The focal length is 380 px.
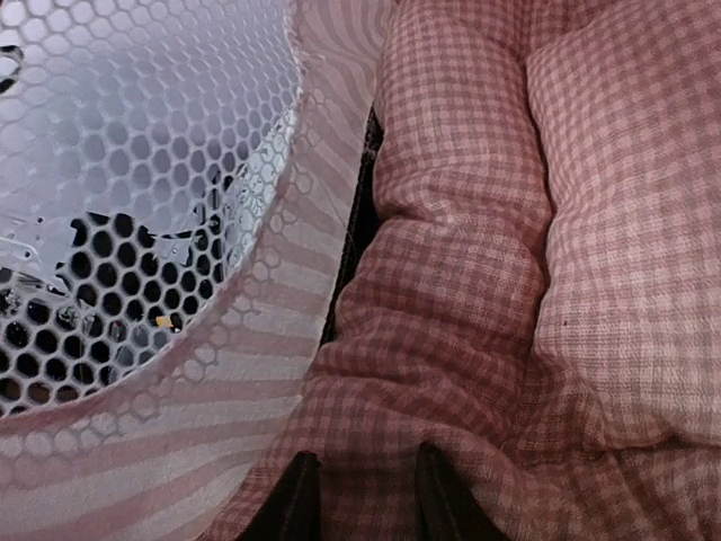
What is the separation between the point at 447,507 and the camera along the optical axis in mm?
68

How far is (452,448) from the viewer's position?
0.315 feet

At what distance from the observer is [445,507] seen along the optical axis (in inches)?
2.67
